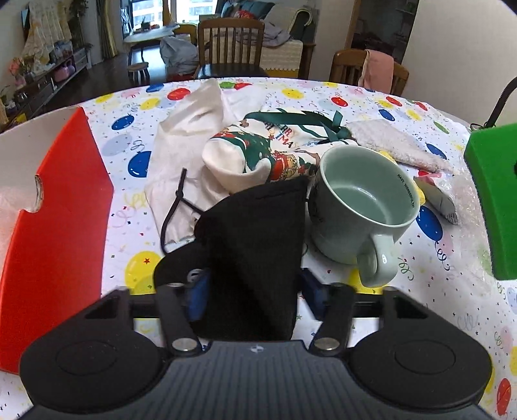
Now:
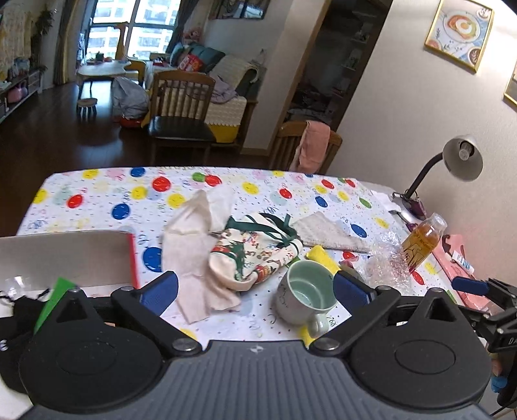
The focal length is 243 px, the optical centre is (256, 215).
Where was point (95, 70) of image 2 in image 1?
[142, 36]
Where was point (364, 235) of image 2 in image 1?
[444, 157]
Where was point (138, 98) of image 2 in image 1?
[189, 54]
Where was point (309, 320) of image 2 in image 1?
[362, 252]
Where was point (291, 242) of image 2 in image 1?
[342, 140]
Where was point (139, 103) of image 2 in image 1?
[190, 59]
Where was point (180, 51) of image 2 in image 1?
[229, 9]
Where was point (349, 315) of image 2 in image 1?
[429, 258]
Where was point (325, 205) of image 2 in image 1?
[392, 119]
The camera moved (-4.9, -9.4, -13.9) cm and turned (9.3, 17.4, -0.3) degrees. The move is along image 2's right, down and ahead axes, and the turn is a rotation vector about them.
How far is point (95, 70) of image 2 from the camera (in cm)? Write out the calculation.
Same point in image 1: (142, 36)
Lens distortion: too large to triangulate
Depth ~ 212.8 cm
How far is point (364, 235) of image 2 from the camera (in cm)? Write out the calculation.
Same point in image 1: (444, 157)
Lens distortion: too large to triangulate
Depth ~ 59.7 cm
